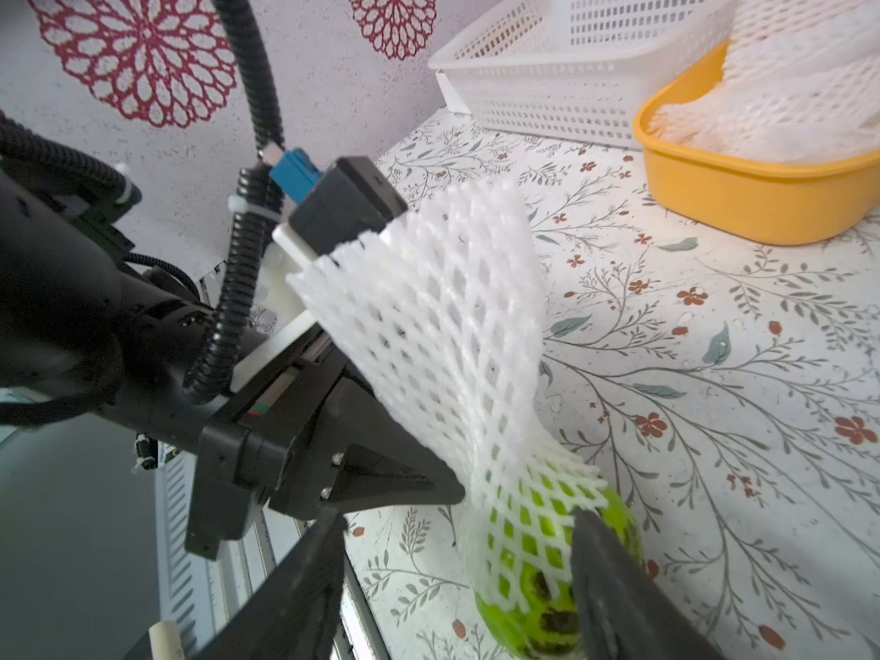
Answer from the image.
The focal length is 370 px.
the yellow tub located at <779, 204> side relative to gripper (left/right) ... Right
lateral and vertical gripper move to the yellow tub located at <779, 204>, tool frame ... Right 0.196 m, then up 0.047 m
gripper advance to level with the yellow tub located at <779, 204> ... 0.172 m
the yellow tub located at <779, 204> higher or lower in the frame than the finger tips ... Higher
